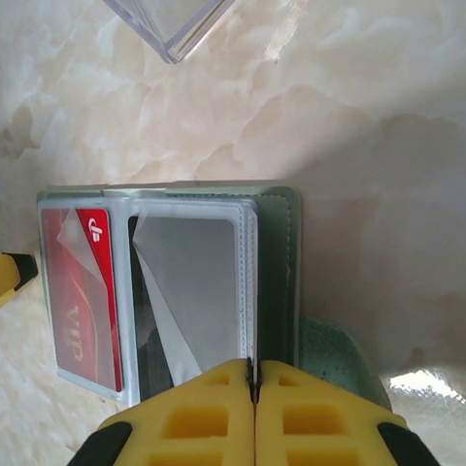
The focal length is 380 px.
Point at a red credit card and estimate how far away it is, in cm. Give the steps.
Pixel: (76, 233)
Edges: (74, 209), (89, 379)
Size in the image = sqrt((89 - 74)**2 + (379 - 209)**2) = 171 px
Physical size ~ 8.5 cm
Depth = focal length * physical size / size in the image = 380 * 8.5 / 171 = 18.9 cm
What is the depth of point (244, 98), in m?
0.128
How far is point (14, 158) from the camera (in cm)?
22.8
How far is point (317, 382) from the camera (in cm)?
7.7
